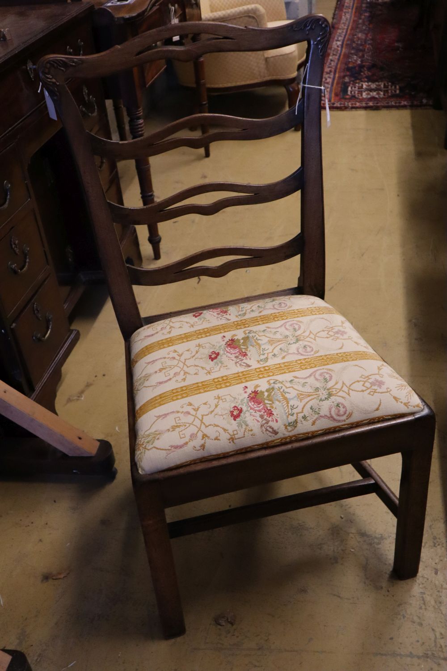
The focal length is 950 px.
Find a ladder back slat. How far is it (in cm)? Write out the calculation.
Location: (197, 142)
Edges: (92, 150), (301, 118)
Size in the image = √((301 - 92)² + (150 - 118)²) = 211 px
Actual size ≈ 36.5 cm
Distance = focal length · actual size / size in the image = 950 · 36.5 / 211 = 164.3 cm
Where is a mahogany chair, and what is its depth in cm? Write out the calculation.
Location: (245, 345)
Edges: (156, 30), (400, 575)
Size in the image = √((400 - 156)² + (575 - 30)²) = 597 px
Actual size ≈ 98.8 cm
Distance = focal length · actual size / size in the image = 950 · 98.8 / 597 = 157.2 cm
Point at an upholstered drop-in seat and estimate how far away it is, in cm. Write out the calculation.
Location: (255, 380)
Edges: (135, 394), (388, 366)
Size in the image = √((388 - 135)² + (394 - 366)²) = 255 px
Actual size ≈ 41.5 cm
Distance = focal length · actual size / size in the image = 950 · 41.5 / 255 = 154.6 cm
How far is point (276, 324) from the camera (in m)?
1.679
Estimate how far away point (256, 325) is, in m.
1.685
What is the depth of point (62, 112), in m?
1.585
